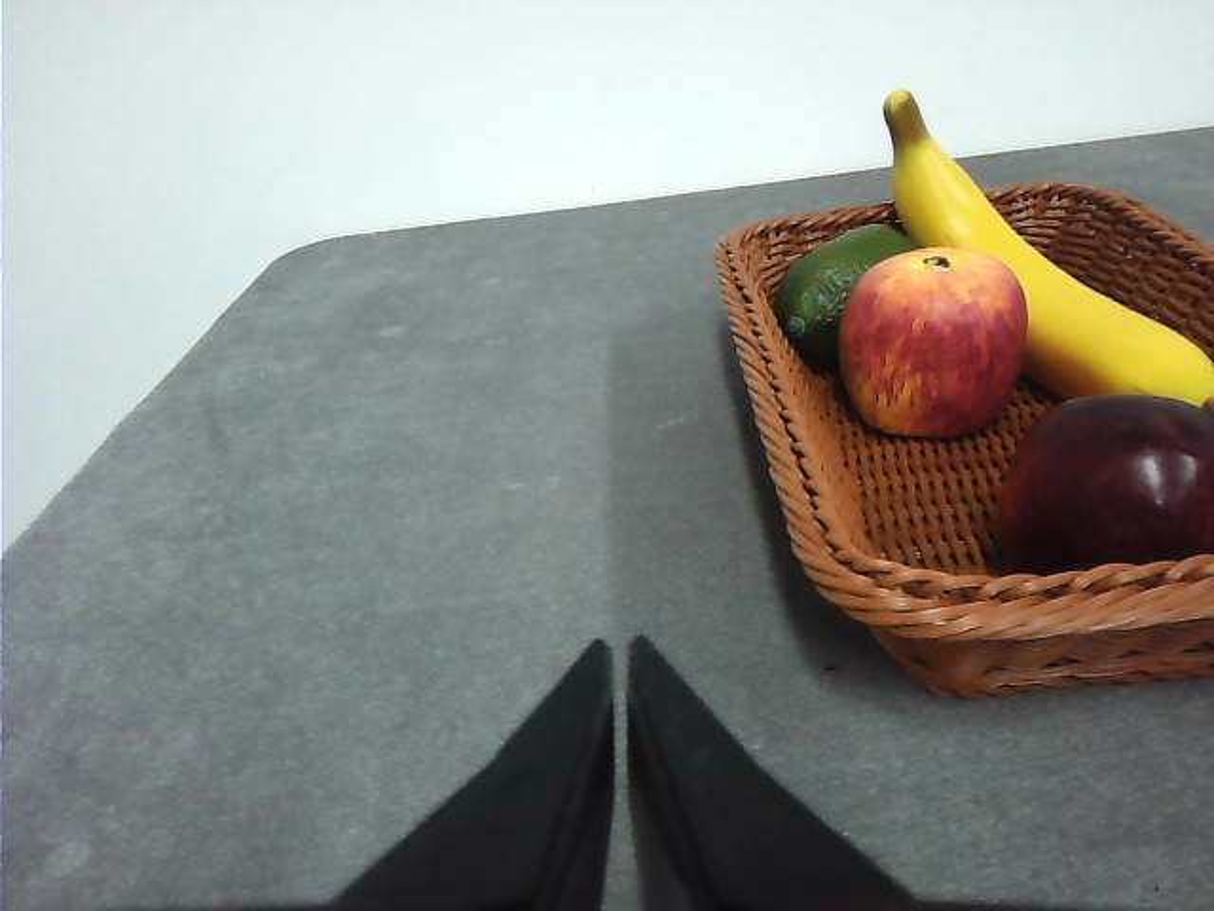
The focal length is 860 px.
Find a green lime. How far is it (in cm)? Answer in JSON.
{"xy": [833, 287], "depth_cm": 37.2}
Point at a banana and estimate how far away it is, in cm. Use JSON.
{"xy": [1053, 304], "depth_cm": 34.4}
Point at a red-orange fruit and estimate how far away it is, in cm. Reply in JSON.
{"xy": [934, 340], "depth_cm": 31.0}
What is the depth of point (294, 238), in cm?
70.7
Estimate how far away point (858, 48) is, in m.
0.647
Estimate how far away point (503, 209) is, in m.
0.701
